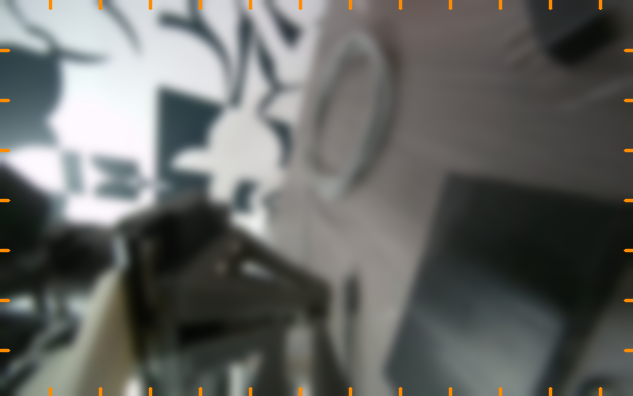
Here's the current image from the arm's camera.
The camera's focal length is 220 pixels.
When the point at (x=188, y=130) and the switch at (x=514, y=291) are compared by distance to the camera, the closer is the switch at (x=514, y=291).
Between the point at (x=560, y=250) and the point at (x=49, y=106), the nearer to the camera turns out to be the point at (x=560, y=250).
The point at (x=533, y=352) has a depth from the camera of 9.0 cm.
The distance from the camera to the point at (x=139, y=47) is 42.6 cm.
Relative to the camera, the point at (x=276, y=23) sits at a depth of 46.9 cm.
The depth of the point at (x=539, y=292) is 9.0 cm.
